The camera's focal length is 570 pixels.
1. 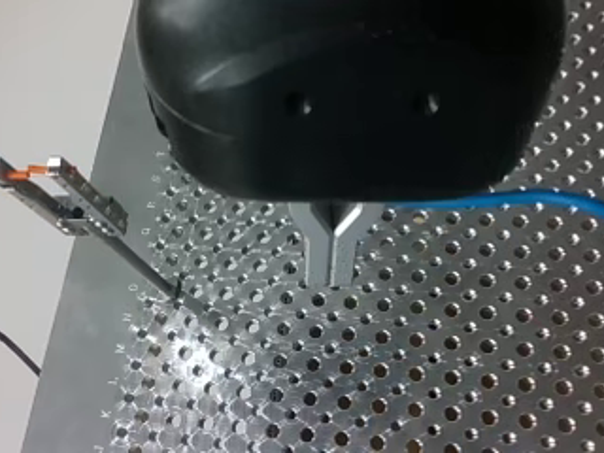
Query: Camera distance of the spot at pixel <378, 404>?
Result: Maybe 33.2 centimetres.
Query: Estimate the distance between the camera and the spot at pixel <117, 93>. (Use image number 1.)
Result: The spot at pixel <117, 93> sits about 43.5 centimetres away.
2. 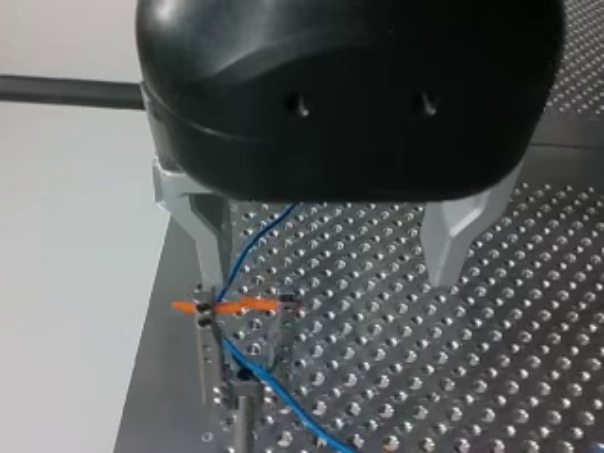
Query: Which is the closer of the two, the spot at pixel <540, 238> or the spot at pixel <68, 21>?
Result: Should be the spot at pixel <540, 238>.
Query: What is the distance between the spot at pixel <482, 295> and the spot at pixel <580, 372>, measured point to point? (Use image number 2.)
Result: About 7.9 centimetres.
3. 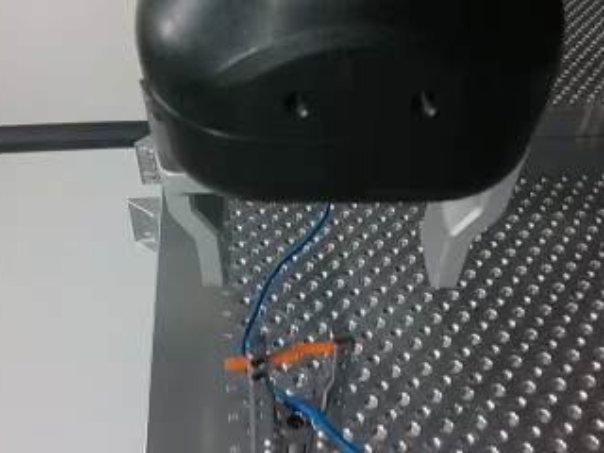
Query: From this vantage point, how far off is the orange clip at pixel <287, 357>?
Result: The camera is 17.2 centimetres from the orange clip at pixel <287, 357>.
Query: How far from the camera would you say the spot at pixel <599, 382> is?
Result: It's roughly 36.4 centimetres from the lens.
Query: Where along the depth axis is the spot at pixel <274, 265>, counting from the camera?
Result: That's 43.0 centimetres.
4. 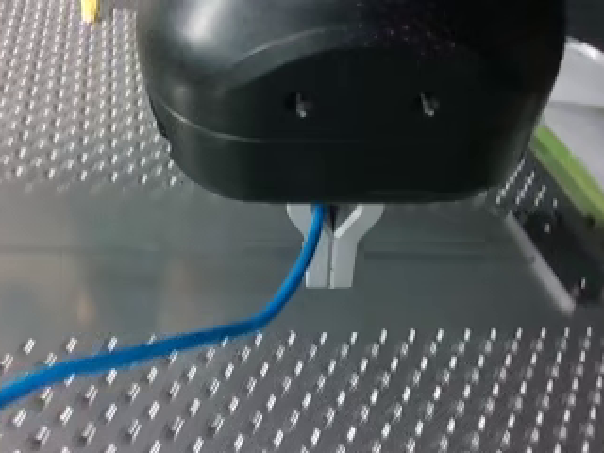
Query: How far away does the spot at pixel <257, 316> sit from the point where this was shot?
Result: About 30.6 centimetres from the camera.
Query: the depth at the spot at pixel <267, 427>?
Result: 28.7 centimetres or so.
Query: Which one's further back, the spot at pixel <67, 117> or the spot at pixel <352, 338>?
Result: The spot at pixel <67, 117> is deeper.
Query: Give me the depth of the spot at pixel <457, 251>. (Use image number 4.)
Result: Roughly 43.4 centimetres from the viewpoint.
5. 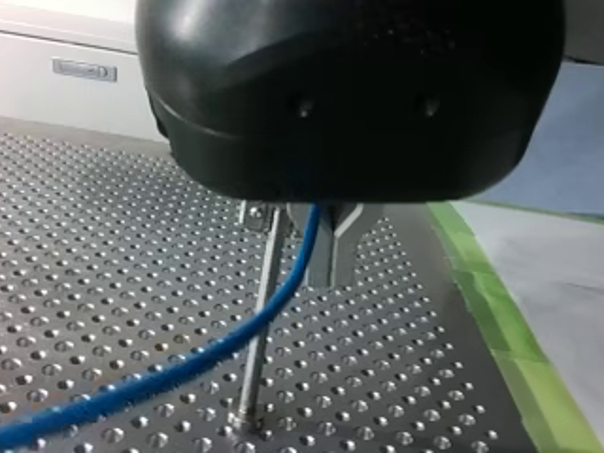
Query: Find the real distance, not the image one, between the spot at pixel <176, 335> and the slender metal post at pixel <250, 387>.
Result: The distance is about 8.3 centimetres.
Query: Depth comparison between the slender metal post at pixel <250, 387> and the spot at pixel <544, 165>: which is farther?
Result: Probably the spot at pixel <544, 165>.
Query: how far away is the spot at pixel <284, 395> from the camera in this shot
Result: The spot at pixel <284, 395> sits about 30.5 centimetres away.
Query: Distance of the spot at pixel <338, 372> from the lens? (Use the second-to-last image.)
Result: Maybe 32.3 centimetres.
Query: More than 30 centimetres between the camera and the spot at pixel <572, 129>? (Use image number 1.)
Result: yes
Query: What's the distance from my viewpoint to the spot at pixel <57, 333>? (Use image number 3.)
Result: It's 41.9 centimetres away.
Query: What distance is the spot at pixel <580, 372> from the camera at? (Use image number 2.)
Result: 37.0 centimetres, roughly.
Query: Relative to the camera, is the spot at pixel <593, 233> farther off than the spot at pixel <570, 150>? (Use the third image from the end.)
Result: no
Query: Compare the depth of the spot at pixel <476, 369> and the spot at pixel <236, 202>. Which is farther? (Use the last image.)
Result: The spot at pixel <236, 202>, by depth.
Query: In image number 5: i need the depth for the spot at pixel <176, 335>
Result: 33.4 centimetres from the camera.
